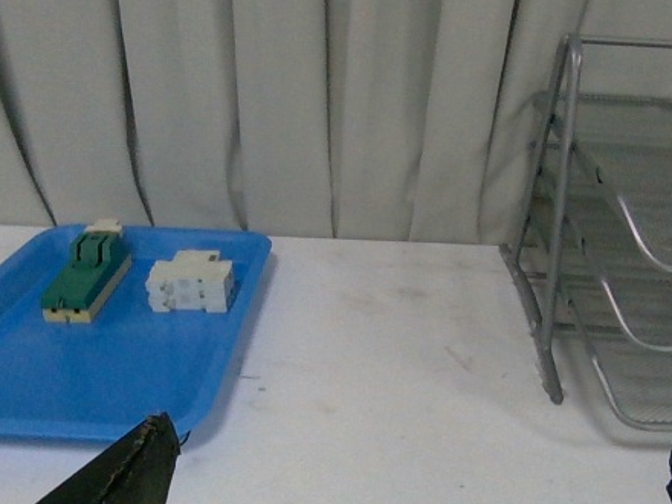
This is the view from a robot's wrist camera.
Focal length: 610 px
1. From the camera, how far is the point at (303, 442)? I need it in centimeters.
45.1
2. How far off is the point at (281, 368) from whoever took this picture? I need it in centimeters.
53.1
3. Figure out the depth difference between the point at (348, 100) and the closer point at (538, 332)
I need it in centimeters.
9.0
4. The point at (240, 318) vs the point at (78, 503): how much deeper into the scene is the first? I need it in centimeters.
48.3
